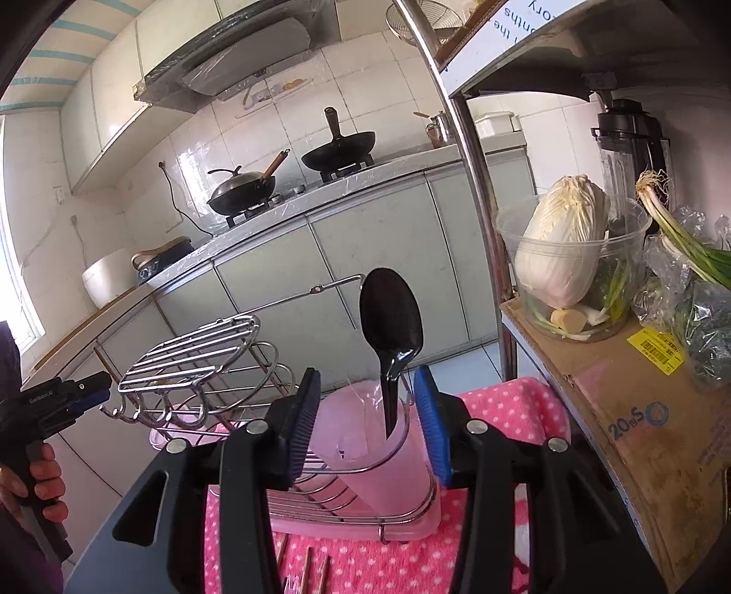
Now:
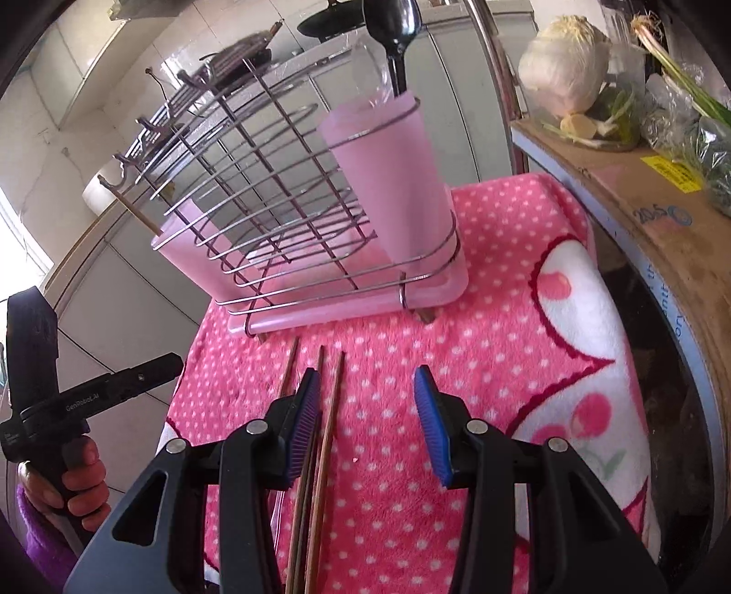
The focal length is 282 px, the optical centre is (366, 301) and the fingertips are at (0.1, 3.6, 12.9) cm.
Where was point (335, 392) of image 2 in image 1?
[322, 587]
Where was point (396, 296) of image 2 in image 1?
[376, 531]
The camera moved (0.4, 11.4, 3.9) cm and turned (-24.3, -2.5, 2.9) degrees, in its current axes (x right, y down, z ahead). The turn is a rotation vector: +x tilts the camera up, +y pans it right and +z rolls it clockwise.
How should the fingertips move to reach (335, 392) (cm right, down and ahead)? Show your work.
Match in image 1: (322, 587)
Lens distortion: too large to triangulate
Depth ≈ 22.6 cm
Right of the camera ≈ -2.6 cm
Down from the camera ≈ 7.6 cm
From the fingertips = (right, down, depth) - fingertips = (-2.6, 7.6, 22.6) - (0.1, 3.6, 12.9) = (-2.7, 4.0, 9.7) cm
Is that point where the fingertips would close? no
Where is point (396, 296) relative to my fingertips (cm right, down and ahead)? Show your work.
Match in image 1: (376, 531)
Lens distortion: too large to triangulate
Depth ≈ 21.8 cm
Right of the camera = (x - centre x) · depth / focal length = (396 - 366) · 21.8 / 282 = 2.3 cm
Down from the camera = (y - centre y) · depth / focal length = (296 - 301) · 21.8 / 282 = -0.4 cm
From the fingertips = (right, down, depth) - fingertips = (2.3, -0.4, 21.8) - (0.1, 3.6, 12.9) = (2.2, -4.0, 8.9) cm
Is that point where the fingertips would close? no
